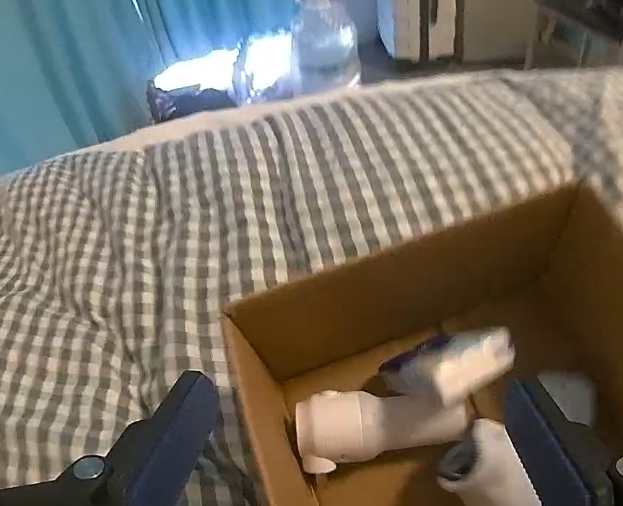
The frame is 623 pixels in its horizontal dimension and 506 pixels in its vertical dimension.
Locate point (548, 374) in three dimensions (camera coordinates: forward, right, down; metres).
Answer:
(0.262, 0.158, 0.082)

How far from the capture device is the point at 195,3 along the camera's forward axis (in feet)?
6.215

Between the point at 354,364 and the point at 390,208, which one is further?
the point at 390,208

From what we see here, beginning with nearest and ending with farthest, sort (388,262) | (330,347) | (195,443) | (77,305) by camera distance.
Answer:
(195,443)
(388,262)
(330,347)
(77,305)

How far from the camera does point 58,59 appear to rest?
115.8cm

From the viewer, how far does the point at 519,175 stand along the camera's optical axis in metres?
0.353

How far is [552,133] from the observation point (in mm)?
384

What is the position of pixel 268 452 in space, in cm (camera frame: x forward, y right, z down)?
(18.7, -2.1, 9.0)

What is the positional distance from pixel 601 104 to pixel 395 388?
0.349 m

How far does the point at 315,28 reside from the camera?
4.630ft

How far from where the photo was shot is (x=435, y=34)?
1.669 metres

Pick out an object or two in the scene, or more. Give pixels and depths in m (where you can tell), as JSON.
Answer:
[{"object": "white hair dryer", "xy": [367, 427], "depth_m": 0.236}, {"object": "checked bed cover", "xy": [101, 242], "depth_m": 0.406}, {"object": "open cardboard box", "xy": [297, 314], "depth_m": 0.237}, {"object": "large water bottle", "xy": [324, 37]}]

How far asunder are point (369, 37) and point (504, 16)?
0.717 meters

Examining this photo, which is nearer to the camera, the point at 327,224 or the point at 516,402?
the point at 516,402

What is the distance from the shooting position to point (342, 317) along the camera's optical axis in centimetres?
25.3

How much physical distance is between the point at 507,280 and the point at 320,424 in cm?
16.2

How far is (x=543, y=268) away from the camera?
29.4 cm

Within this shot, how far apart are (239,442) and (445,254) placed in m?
0.176
